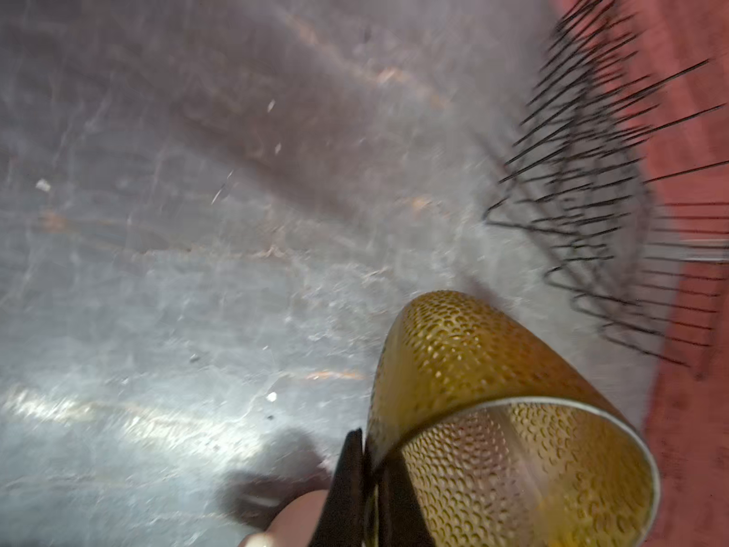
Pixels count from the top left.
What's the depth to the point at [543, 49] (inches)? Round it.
Maybe 16 in.
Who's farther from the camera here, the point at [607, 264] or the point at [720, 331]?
The point at [720, 331] is more distant.
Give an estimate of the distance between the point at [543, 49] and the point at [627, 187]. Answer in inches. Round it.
Straight line: 12 in.
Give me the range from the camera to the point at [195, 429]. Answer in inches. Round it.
I'd say 9 in.
